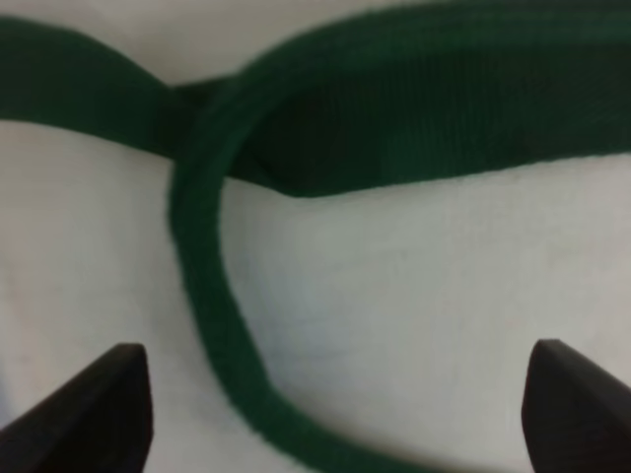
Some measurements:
The distance between the lens and the spot at pixel (43, 308) is twenty-four centimetres.
As for the spot at pixel (182, 457) and the spot at pixel (517, 119), the farther away is the spot at pixel (182, 457).
The range from the camera to the spot at pixel (504, 126) is twenty centimetres.
